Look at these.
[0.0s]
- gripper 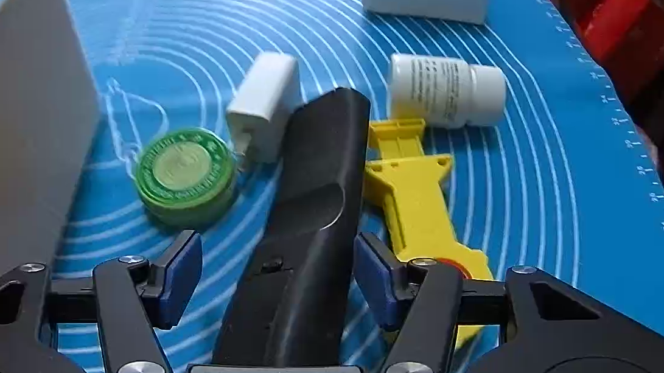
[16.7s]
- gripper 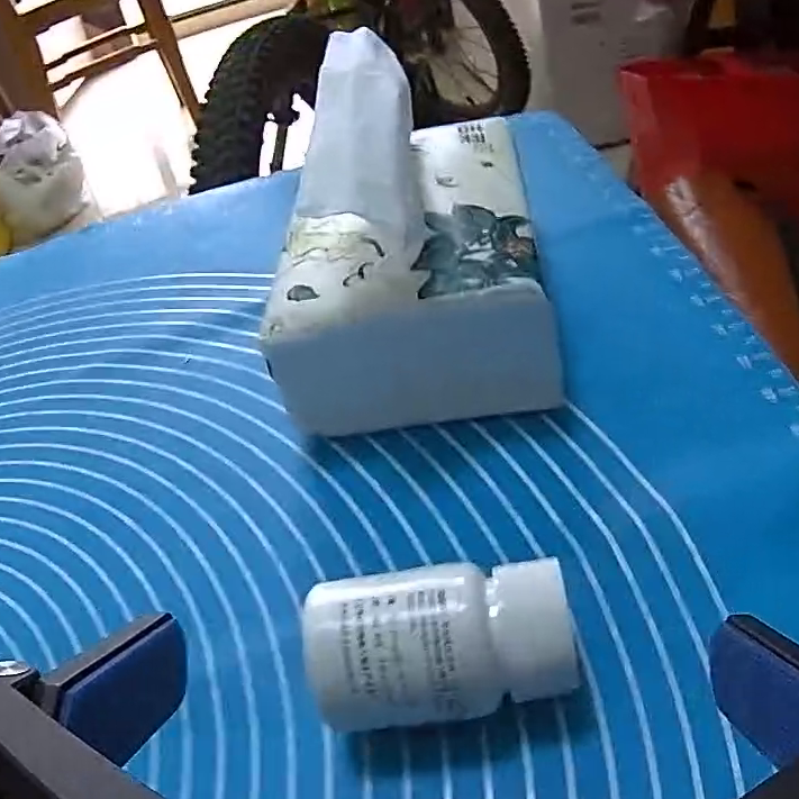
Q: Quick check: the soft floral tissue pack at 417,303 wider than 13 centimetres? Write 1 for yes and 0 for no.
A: 0
